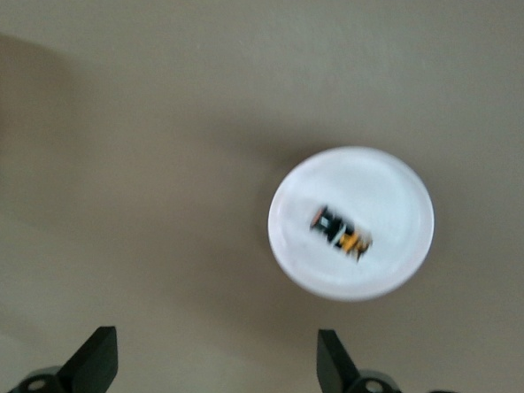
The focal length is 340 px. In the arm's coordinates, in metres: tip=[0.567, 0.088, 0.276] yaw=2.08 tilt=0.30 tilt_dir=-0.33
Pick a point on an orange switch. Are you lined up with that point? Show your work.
Orange switch: pixel (342, 234)
Going straight down, the gripper lands at: (280, 196)
Gap right in the picture: about 0.074 m
Gap up in the picture: about -0.036 m
Picture right, in the arm's axes = (cos(yaw), sin(yaw)) = (cos(2.08), sin(2.08)) = (-0.487, 0.873)
Picture up, in the arm's axes = (-sin(yaw), cos(yaw)) = (-0.873, -0.487)
Move = gap right * picture right + gap up * picture up = 0.074 * (-0.487, 0.873) + (-0.036) * (-0.873, -0.487) = (-0.005, 0.082) m
New position = tip + move = (0.567, 0.088) + (-0.005, 0.082) = (0.562, 0.170) m
Length of the move = sqrt((-0.005)^2 + 0.082^2) = 0.082 m
Lined up (within 0.02 m)? 0.082 >= 0.02, so no
